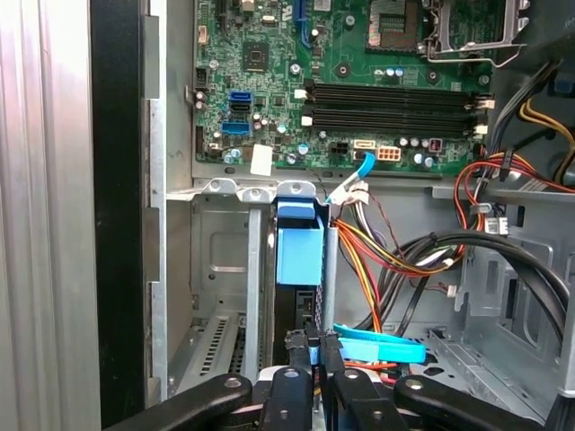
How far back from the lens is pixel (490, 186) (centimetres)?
28.8 centimetres.
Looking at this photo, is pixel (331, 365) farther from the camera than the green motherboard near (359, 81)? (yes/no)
No.
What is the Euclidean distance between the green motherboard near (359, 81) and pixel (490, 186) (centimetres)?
13.8 centimetres.
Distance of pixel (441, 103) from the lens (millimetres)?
291 millimetres.
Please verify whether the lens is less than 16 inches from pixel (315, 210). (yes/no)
Yes.
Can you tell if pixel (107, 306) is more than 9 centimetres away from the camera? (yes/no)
Yes.
